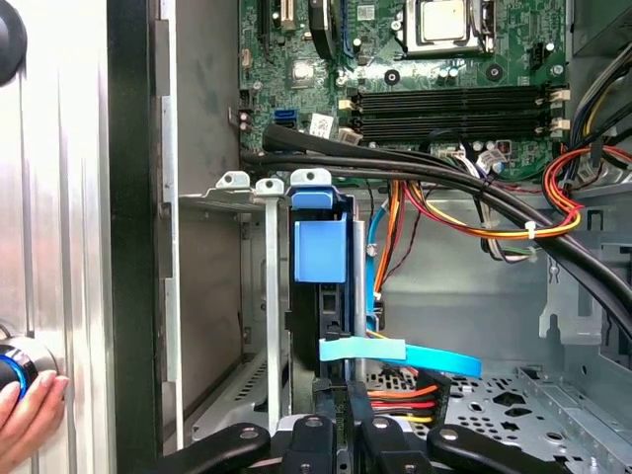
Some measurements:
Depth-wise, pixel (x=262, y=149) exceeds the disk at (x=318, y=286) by 14.0 centimeters.
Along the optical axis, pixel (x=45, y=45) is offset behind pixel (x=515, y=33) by 6.5 centimeters.
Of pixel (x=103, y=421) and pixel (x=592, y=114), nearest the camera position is pixel (x=592, y=114).
